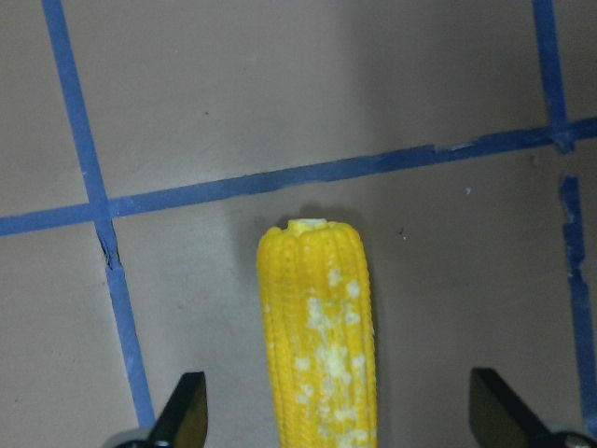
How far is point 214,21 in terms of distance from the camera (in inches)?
8.37

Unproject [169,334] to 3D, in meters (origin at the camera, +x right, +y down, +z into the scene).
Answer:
(-0.072, 0.060, 0.234)

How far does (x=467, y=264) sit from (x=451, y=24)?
12.0 centimetres

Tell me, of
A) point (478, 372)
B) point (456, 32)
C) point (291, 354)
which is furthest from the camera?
point (456, 32)

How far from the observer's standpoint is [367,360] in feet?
0.644

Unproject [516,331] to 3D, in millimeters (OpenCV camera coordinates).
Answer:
(113, 57, 228)

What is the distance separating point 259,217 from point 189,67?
8.2 centimetres

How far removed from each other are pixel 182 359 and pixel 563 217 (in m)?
0.214

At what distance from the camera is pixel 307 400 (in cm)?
18.8

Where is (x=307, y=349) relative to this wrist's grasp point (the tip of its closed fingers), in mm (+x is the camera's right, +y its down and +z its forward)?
(-10, -4, 25)

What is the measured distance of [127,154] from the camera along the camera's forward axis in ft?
0.729

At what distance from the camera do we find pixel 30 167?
8.83 inches

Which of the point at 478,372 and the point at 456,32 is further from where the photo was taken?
the point at 456,32

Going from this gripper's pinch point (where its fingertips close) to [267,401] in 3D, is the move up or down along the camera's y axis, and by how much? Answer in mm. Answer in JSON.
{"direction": "down", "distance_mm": 40}

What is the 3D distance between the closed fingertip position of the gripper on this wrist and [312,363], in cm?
2.6

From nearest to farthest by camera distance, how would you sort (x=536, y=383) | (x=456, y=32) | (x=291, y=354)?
(x=291, y=354) < (x=456, y=32) < (x=536, y=383)

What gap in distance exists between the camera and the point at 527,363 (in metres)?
0.230

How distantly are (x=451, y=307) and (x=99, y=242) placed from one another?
0.620ft

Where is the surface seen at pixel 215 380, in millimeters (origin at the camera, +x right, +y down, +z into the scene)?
(-48, 86, 236)

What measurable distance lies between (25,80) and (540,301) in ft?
0.948

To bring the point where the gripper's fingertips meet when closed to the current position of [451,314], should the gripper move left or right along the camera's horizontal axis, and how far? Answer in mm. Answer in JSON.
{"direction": "right", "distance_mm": 67}

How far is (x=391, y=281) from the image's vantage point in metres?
0.227

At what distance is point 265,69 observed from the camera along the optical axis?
0.705 ft

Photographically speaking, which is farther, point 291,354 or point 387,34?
point 387,34

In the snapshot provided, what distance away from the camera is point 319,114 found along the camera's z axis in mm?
217

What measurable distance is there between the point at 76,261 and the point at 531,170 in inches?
9.48
